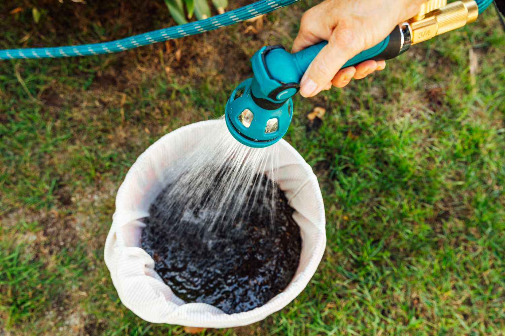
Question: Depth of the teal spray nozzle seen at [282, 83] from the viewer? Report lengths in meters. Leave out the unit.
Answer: 0.507

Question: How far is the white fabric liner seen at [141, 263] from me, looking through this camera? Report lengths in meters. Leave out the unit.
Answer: 0.711

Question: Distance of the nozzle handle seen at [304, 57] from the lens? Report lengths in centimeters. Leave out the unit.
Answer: 54.0

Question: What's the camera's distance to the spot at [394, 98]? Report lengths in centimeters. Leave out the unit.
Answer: 97.7

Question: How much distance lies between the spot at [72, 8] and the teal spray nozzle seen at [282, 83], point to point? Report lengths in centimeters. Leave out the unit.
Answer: 59.5

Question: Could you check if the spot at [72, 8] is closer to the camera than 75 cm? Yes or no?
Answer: No

